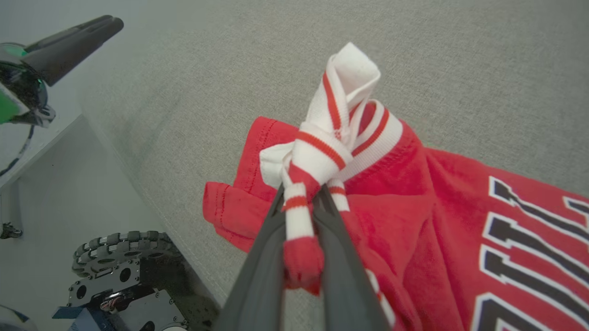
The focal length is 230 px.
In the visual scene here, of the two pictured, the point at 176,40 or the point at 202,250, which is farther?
the point at 176,40

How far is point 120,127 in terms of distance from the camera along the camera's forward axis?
10.73 inches

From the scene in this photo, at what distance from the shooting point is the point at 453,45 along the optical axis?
20.5 cm

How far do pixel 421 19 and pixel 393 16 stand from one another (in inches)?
1.18

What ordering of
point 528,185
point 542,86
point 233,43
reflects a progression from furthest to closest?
point 233,43
point 542,86
point 528,185

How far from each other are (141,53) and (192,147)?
226mm

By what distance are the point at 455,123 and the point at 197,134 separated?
0.768 feet

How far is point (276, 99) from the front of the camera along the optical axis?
230 mm

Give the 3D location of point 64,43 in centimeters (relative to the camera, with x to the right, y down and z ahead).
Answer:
(-17.4, -9.2, 16.1)

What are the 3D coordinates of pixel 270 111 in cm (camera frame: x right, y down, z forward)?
(-2.3, -5.3, 22.6)

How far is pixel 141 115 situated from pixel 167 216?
0.466ft

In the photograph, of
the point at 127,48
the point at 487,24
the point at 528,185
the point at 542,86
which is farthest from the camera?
the point at 127,48

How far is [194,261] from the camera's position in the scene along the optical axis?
0.184 m

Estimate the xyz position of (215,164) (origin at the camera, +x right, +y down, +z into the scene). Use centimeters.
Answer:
(-7.5, 0.0, 21.7)

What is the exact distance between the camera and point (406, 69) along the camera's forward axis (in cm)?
20.6

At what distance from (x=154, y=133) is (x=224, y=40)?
152 millimetres

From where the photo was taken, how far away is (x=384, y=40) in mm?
229

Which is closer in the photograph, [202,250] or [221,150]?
[202,250]

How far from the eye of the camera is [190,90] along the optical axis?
270 millimetres

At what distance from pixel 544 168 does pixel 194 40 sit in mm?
395

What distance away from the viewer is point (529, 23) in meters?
0.195

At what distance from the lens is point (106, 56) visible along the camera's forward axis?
0.364 metres

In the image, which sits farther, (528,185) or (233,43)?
(233,43)
